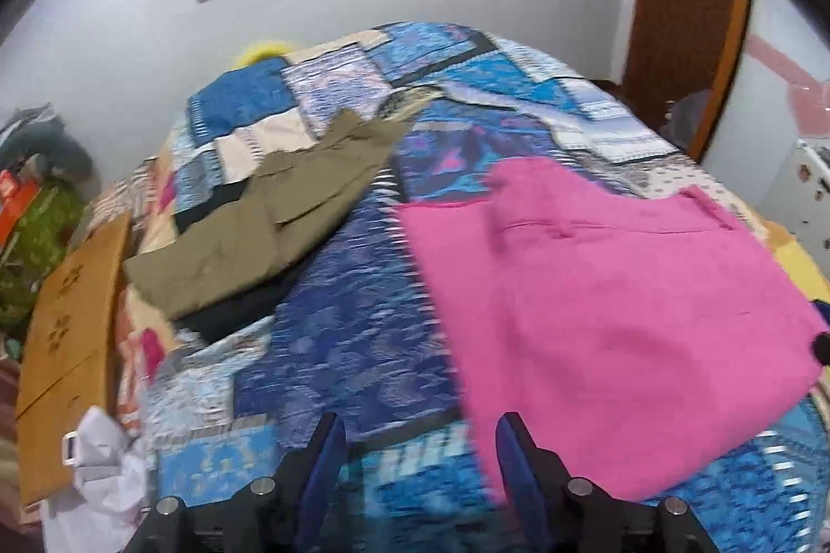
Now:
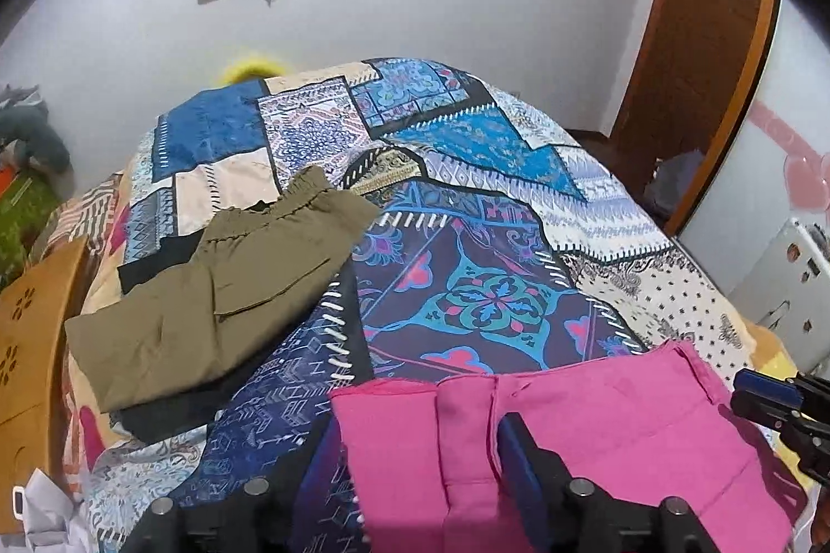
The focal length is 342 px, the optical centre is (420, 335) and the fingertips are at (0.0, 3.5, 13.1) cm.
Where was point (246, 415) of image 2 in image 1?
[312, 294]
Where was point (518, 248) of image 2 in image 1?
[534, 147]
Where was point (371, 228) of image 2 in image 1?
[407, 134]
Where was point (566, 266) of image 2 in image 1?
[578, 159]
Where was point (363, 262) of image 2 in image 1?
[404, 155]
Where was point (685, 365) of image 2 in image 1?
[697, 205]
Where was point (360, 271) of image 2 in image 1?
[403, 162]
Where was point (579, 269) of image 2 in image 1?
[589, 163]
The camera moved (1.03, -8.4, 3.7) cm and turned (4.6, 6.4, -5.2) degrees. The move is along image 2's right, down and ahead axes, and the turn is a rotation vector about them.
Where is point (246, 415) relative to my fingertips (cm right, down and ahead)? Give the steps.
Match in image 1: (312, 294)
Lens distortion: too large to triangulate
Depth ≈ 21.3 cm
Right of the camera ≈ -12.2 cm
Down from the camera ≈ 5.7 cm
From the fingertips = (right, down, depth) − fingertips = (-12.2, 5.7, 21.3) − (0.0, 3.5, 13.1) = (-12.2, 2.2, 8.2) cm
If I closed now, would that point be between the fingertips? no
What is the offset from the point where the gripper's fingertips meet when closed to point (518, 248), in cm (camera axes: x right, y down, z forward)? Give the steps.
Match in image 1: (534, 147)
Lens distortion: too large to triangulate
Depth ≈ 30.3 cm
Right of the camera ≈ 9.3 cm
Down from the camera ≈ -8.1 cm
From the fingertips = (right, down, depth) − fingertips = (9.3, -8.1, 30.3) − (0.0, 3.5, 13.1) = (9.3, -11.6, 17.2) cm
If I closed now, would that point be between the fingertips? no
